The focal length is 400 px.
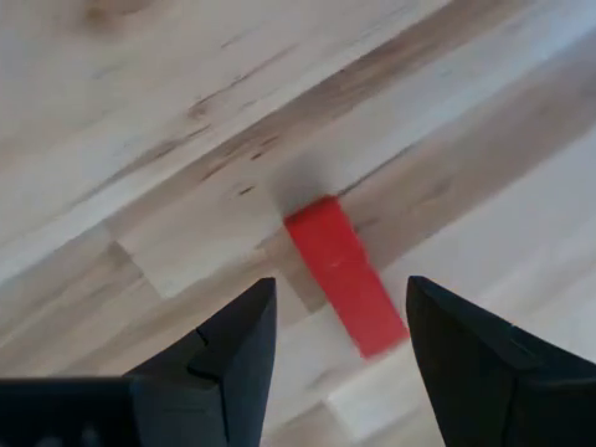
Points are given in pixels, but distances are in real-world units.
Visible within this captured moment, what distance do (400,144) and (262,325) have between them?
12.5cm

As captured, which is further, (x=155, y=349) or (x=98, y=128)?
(x=155, y=349)

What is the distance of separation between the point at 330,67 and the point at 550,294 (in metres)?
0.169

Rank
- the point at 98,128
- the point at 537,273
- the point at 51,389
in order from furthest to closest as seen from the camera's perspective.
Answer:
the point at 537,273, the point at 98,128, the point at 51,389

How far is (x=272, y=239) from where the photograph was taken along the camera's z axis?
7.15 inches

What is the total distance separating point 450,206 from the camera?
0.192 meters

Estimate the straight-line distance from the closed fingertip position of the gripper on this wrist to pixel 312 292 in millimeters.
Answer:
84

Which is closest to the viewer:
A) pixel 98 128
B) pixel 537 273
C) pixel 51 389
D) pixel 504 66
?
pixel 51 389

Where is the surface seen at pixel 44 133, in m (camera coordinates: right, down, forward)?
(-0.098, -0.035, 0.156)

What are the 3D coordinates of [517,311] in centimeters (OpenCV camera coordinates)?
(11.9, 4.7, 21.3)

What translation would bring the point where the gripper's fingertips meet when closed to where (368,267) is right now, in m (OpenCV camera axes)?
(0.018, 0.001, 0.069)

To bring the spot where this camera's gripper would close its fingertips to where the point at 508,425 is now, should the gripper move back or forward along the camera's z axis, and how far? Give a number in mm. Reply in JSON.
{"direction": "back", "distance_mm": 48}

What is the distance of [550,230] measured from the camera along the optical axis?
205mm

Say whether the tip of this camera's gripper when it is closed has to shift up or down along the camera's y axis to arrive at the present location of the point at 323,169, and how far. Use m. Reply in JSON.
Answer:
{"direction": "up", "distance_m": 0.043}

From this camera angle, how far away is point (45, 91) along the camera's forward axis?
15.3cm

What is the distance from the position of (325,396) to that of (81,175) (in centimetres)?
15.5

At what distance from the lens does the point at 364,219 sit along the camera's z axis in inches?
7.34

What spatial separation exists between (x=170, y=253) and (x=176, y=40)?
3.41 inches

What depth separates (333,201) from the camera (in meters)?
0.173

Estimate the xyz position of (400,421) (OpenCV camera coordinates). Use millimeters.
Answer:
(56, 109, 218)

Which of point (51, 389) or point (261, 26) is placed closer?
point (51, 389)

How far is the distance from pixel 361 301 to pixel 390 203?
0.047m

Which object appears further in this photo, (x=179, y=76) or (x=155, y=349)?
(x=155, y=349)

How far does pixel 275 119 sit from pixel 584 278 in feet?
0.620

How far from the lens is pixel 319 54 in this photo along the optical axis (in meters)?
0.166

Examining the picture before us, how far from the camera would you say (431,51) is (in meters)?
0.173

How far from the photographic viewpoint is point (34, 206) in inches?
6.39
